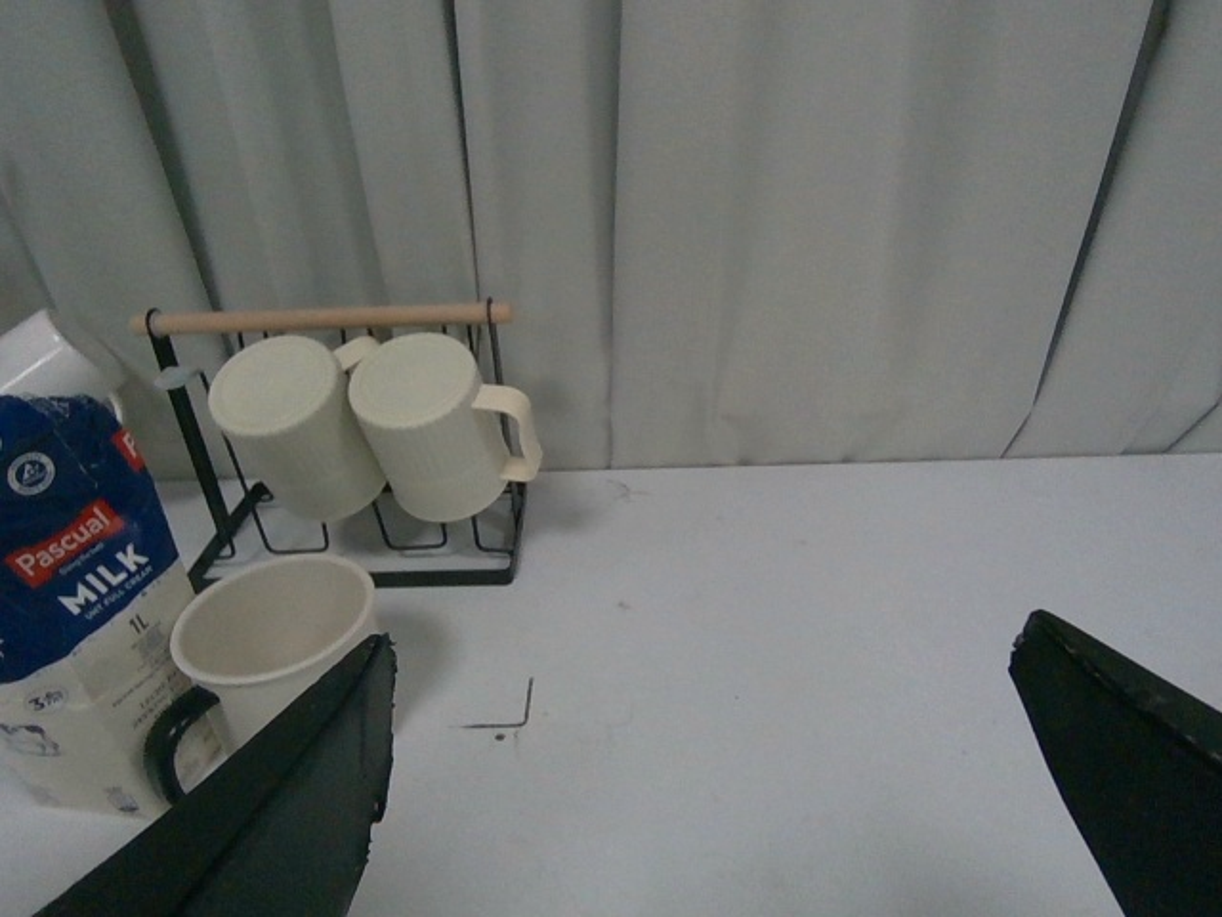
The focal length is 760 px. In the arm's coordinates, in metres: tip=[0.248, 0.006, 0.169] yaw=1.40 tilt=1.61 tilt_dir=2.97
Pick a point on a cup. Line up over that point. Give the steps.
Cup: at (270, 640)
Where the gripper would land: below the picture
Offset right in the picture ≈ -0.205 m
Offset up in the picture ≈ 0.247 m
Picture right, in the arm's axes = (cos(yaw), sin(yaw)) = (cos(1.40), sin(1.40)) = (0.170, 0.985)
Picture up, in the arm's axes = (-sin(yaw), cos(yaw)) = (-0.985, 0.170)
Move = offset right · picture right + offset up · picture up = -0.205 · (0.170, 0.985) + 0.247 · (-0.985, 0.170) = (-0.278, -0.160) m
Goal = tip + move = (0.248, 0.006) + (-0.278, -0.160) = (-0.030, -0.154) m
Length of the move = √((-0.278)² + (-0.160)²) = 0.321 m
Lined up before the move (within 0.02 m)? 0.321 ≥ 0.02, so no
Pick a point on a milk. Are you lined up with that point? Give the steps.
Milk: at (77, 614)
Where the gripper would land: below the picture
Offset right in the picture ≈ -0.234 m
Offset up in the picture ≈ 0.168 m
Picture right, in the arm's axes = (cos(yaw), sin(yaw)) = (cos(1.40), sin(1.40)) = (0.170, 0.985)
Picture up, in the arm's axes = (-sin(yaw), cos(yaw)) = (-0.985, 0.170)
Move = offset right · picture right + offset up · picture up = -0.234 · (0.170, 0.985) + 0.168 · (-0.985, 0.170) = (-0.205, -0.202) m
Goal = tip + move = (0.248, 0.006) + (-0.205, -0.202) = (0.043, -0.196) m
Length of the move = √((-0.205)² + (-0.202)²) = 0.288 m
Lined up (within 0.02 m)? 0.288 ≥ 0.02, so no
